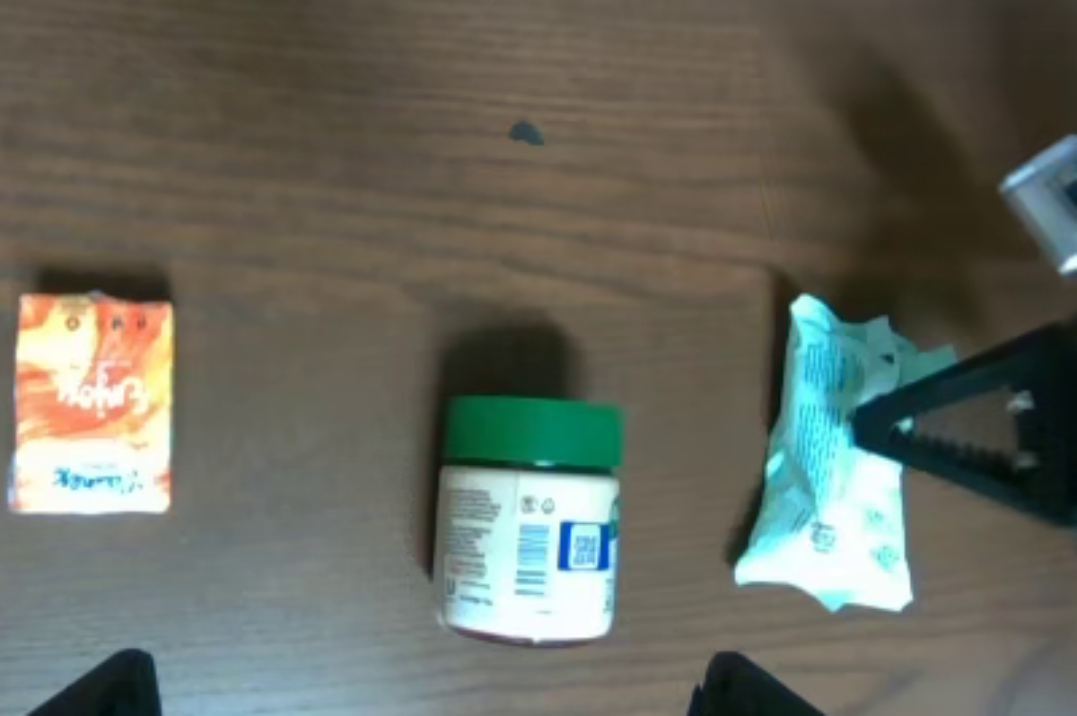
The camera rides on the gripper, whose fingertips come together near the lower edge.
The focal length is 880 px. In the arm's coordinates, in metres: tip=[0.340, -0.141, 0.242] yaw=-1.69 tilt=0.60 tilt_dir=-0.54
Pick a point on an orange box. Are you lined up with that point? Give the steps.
Orange box: at (95, 351)
Spot straight below the gripper: (239, 531)
Gap right in the image ≈ -0.052 m
Gap up in the image ≈ 0.064 m
Image right, in the arm's axes = (cos(yaw), sin(yaw)) = (cos(-1.69), sin(-1.69)) = (-0.119, -0.993)
Image up, in the arm's axes = (-sin(yaw), cos(yaw)) = (0.993, -0.119)
Move = gap right * image right + gap up * image up = -0.052 * (-0.119, -0.993) + 0.064 * (0.993, -0.119) = (0.070, 0.044) m
Target = tip + move = (0.340, -0.141) + (0.070, 0.044) = (0.410, -0.097) m
Distance to move = sqrt(0.070^2 + 0.044^2) = 0.083 m
Lined up (within 0.02 m)? 0.083 >= 0.02, so no
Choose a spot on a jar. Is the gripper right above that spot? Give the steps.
Jar: at (526, 528)
Spot straight below the gripper: (239, 531)
Gap right in the image ≈ 0.090 m
Gap up in the image ≈ 0.006 m
Image right, in the arm's axes = (cos(yaw), sin(yaw)) = (cos(-1.69), sin(-1.69)) = (-0.119, -0.993)
Image up, in the arm's axes = (-sin(yaw), cos(yaw)) = (0.993, -0.119)
Move = gap right * image right + gap up * image up = 0.090 * (-0.119, -0.993) + 0.006 * (0.993, -0.119) = (-0.005, -0.090) m
Target = tip + move = (0.340, -0.141) + (-0.005, -0.090) = (0.335, -0.231) m
Distance to move = sqrt((-0.005)^2 + (-0.090)^2) = 0.090 m
Lined up (within 0.02 m)? 0.090 >= 0.02, so no
